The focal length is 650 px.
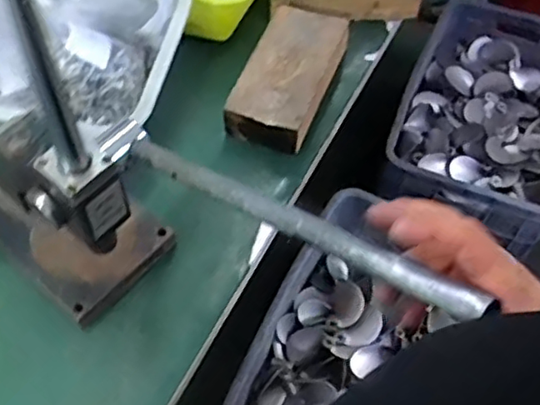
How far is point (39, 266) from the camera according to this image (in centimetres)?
60.4

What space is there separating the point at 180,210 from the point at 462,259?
0.344 metres

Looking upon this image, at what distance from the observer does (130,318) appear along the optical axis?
2.002 feet

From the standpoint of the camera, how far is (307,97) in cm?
68.9

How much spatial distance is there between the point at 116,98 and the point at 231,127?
0.420 ft

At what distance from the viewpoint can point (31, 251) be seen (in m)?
0.608

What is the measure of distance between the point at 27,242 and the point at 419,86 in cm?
105.5

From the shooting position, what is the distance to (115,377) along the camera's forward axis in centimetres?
58.1

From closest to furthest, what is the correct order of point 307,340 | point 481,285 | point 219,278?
point 481,285
point 219,278
point 307,340

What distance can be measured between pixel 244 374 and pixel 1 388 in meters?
0.556

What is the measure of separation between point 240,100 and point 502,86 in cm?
92.5

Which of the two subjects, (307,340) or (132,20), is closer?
(132,20)

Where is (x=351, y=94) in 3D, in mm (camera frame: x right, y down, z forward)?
(92, -124, 767)

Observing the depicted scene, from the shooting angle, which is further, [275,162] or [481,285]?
[275,162]

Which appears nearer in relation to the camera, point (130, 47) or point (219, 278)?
point (219, 278)

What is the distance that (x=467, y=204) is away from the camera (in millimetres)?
1305

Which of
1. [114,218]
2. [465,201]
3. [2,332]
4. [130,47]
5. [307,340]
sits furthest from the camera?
[465,201]

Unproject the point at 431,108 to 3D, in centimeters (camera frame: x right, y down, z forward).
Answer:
(33.1, -19.4, 139.1)

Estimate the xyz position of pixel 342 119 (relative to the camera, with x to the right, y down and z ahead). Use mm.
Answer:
(80, -94, 752)

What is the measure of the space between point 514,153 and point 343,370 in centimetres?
57.0

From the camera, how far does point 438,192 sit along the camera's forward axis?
50.96 inches

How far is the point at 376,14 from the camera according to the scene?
2.669ft

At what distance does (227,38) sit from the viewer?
763 mm
